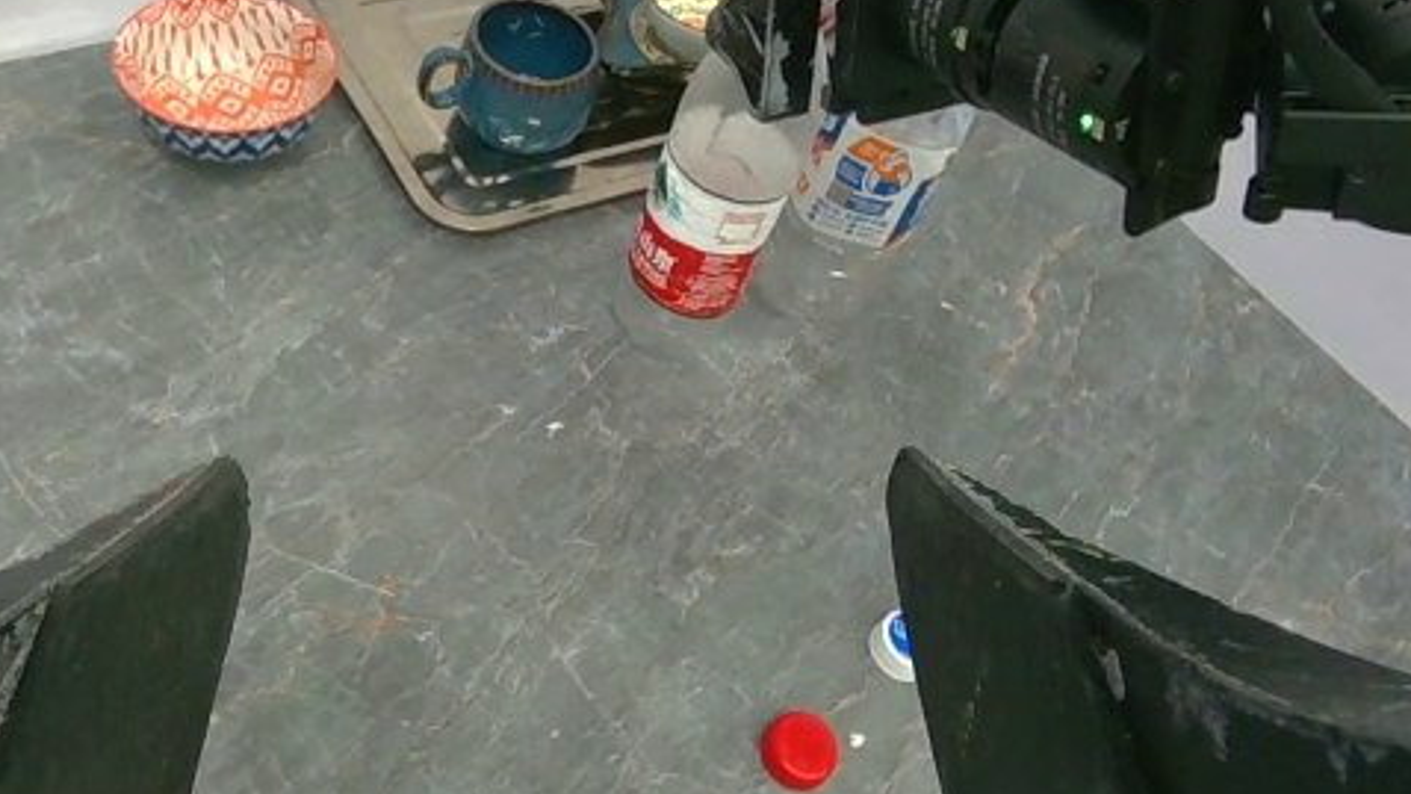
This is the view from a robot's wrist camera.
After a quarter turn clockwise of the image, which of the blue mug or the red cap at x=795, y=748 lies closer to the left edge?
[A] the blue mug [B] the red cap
B
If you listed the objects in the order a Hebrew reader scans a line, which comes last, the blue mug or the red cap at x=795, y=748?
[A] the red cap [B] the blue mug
B
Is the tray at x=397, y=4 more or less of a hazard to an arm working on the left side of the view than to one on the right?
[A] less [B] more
B
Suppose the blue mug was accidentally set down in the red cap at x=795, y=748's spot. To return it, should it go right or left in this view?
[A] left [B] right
A
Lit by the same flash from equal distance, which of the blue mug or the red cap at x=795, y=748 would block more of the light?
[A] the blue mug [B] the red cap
A
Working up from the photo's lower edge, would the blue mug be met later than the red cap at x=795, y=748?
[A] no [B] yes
B
